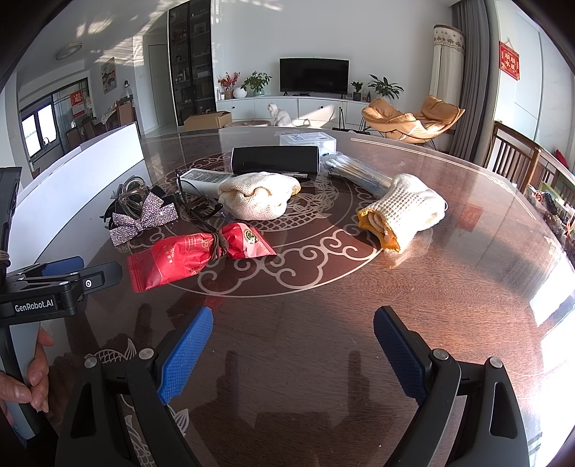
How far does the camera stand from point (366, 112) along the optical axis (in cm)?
161.2

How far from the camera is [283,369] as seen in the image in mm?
124

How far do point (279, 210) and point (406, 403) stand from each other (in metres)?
0.191

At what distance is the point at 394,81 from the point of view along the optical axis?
1991mm

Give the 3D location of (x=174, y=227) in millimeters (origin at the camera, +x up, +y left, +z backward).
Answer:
(22, 133, -226)

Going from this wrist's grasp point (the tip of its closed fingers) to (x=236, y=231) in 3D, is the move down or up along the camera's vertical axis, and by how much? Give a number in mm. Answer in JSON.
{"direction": "up", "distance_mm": 49}

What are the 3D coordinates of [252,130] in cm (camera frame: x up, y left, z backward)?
(30.9, 10.3, -52.7)

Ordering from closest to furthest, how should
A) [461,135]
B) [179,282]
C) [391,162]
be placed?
1. [179,282]
2. [391,162]
3. [461,135]

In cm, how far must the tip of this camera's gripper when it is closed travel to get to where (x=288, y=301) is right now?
3.2

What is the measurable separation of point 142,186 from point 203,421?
0.237 meters

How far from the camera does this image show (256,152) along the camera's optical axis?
246mm

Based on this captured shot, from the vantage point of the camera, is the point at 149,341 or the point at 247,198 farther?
the point at 247,198

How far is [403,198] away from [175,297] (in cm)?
22.9

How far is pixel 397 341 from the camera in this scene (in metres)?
0.083

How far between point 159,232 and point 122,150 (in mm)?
336

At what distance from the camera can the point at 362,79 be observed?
2.104 meters

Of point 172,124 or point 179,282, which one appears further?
point 172,124

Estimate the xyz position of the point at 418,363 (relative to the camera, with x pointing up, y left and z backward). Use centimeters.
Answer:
(-4.4, -4.8, -6.5)

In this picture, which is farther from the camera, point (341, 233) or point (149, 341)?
point (341, 233)

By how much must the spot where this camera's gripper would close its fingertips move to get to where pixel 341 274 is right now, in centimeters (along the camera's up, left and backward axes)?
(1.3, -4.1, -5.0)

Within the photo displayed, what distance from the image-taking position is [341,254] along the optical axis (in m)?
0.196

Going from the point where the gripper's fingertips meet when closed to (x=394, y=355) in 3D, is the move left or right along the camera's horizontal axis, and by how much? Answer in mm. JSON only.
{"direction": "right", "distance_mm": 47}

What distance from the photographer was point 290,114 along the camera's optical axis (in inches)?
99.37

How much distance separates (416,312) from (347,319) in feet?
0.192

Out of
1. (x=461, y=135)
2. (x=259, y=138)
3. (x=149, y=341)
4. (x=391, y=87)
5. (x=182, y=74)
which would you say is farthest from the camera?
(x=182, y=74)

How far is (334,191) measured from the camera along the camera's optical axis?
10.99 inches

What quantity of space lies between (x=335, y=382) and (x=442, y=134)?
2.899 m
